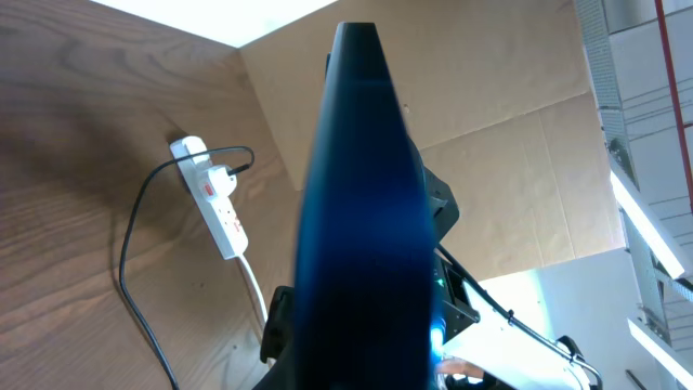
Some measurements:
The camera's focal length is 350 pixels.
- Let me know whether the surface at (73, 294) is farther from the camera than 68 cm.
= No
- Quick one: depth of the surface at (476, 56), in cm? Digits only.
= 81.5
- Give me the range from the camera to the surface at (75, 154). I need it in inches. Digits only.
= 14.9
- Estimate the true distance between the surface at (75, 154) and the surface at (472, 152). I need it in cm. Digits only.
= 78.9
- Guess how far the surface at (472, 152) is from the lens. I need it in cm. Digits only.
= 87.9
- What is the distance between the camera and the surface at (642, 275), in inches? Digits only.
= 137.1
